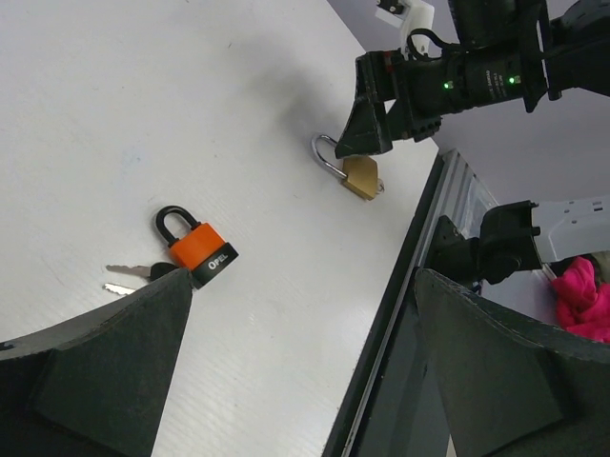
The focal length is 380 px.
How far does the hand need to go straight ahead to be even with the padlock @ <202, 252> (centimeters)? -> 10.3
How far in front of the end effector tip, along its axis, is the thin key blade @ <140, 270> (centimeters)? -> 8.2
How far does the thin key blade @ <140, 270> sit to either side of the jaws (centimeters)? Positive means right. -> -13.0
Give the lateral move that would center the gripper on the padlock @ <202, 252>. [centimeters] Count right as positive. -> -8.5
